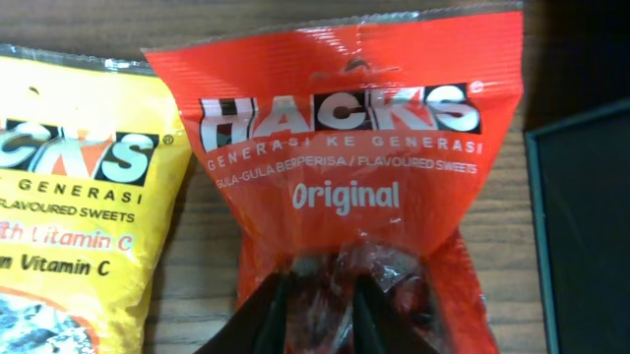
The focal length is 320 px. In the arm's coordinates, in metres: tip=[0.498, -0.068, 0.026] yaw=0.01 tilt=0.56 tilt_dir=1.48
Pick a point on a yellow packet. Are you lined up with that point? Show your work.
Yellow packet: at (94, 148)
Where the gripper would land: (314, 290)
Gap right in the image ≈ -0.074 m
Gap up in the image ≈ 0.043 m
Image right, in the arm's axes = (cos(yaw), sin(yaw)) = (cos(0.01), sin(0.01)) = (1.000, 0.010)
Image up, in the arm's axes = (-sin(yaw), cos(yaw)) = (-0.010, 1.000)
Move = gap right × image right + gap up × image up = -0.074 × (1.000, 0.010) + 0.043 × (-0.010, 1.000) = (-0.074, 0.042) m
Target = tip + move = (0.498, -0.068) + (-0.074, 0.042) = (0.424, -0.026) m
Length of the move = √((-0.074)² + 0.042²) = 0.085 m
Lined up (within 0.02 m)? 0.085 ≥ 0.02, so no
